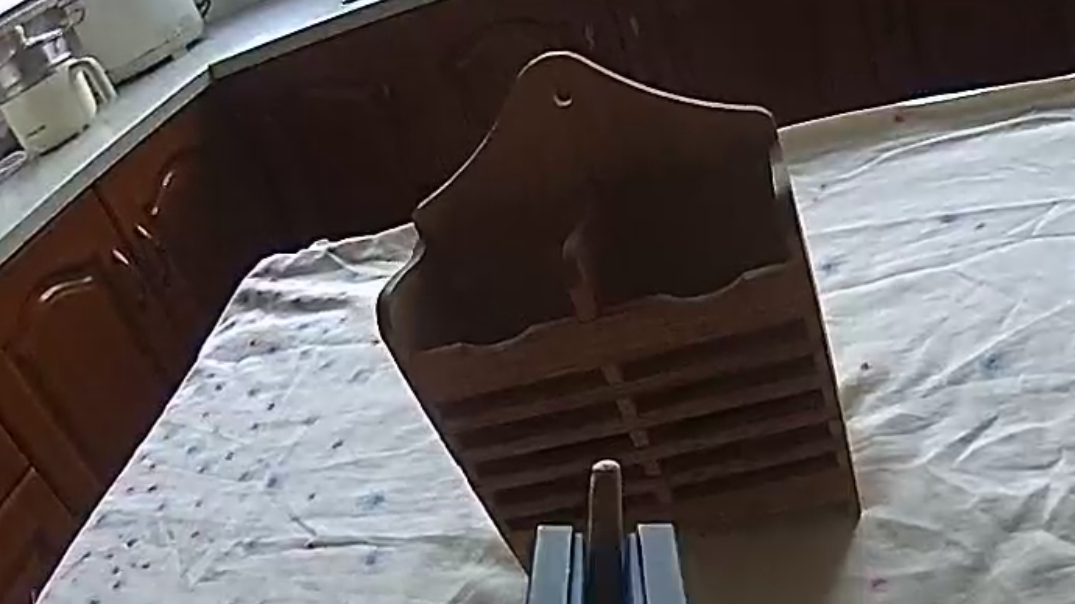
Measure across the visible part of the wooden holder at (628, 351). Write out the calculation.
Real size ≈ 14.6 cm
Edges: (386, 341), (807, 263)
Size in pixels = sqrt((807 - 386)^2 + (341 - 263)^2) = 428 px
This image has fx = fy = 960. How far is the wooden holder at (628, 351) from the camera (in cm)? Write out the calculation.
Distance from the camera = focal length * real size / size in pixels = 960 * 14.6 / 428 = 32.7 cm
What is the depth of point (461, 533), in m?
0.42
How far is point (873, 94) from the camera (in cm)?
134.2
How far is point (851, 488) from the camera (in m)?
0.35
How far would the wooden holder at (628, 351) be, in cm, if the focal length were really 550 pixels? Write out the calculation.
Distance from the camera = focal length * real size / size in pixels = 550 * 14.6 / 428 = 18.8 cm
